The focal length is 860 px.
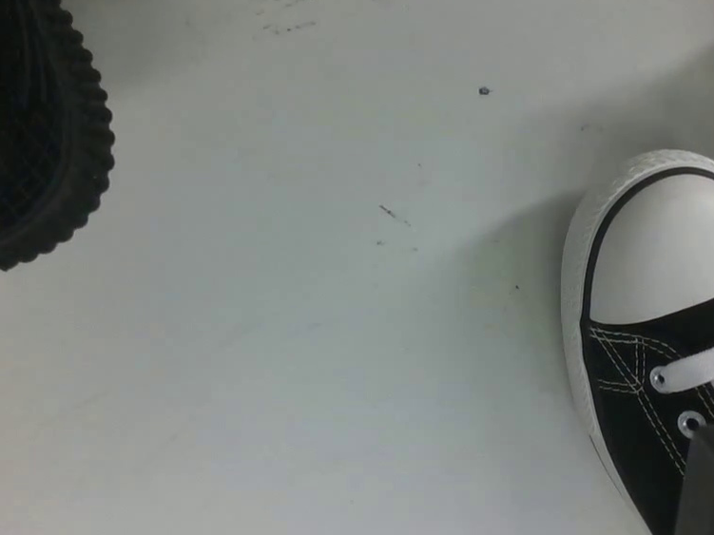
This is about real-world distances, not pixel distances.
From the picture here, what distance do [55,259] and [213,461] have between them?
10.4 cm

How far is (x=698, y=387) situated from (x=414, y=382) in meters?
0.115

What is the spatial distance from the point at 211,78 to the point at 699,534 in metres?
0.293

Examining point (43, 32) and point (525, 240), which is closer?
point (43, 32)

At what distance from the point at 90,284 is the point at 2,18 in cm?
15.7

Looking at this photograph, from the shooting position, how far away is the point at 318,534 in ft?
1.166

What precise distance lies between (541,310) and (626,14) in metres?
0.126

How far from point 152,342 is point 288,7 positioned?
0.148 metres

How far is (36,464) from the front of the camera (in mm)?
360

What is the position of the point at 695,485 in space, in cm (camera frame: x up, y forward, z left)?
(-2.8, 10.9, -4.4)

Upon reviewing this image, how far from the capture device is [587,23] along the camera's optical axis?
0.349m

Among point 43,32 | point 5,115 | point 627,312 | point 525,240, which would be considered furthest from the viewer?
point 525,240

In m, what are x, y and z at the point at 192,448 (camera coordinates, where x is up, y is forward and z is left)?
(-0.074, 0.357, 0.067)

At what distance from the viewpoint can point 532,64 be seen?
1.149 feet

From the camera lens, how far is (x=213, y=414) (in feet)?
1.171

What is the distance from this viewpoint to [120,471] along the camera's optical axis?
0.359 m

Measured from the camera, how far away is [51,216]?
0.864 feet

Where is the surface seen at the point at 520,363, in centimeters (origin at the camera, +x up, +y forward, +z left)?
(-4.0, 35.1, -6.8)

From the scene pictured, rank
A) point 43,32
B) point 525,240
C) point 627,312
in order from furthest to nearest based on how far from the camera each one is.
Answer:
point 525,240
point 627,312
point 43,32

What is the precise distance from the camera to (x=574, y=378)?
0.328 metres

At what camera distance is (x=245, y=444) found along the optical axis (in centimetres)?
35.6

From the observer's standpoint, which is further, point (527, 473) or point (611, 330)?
point (527, 473)

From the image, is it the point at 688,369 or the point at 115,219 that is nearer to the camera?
the point at 688,369
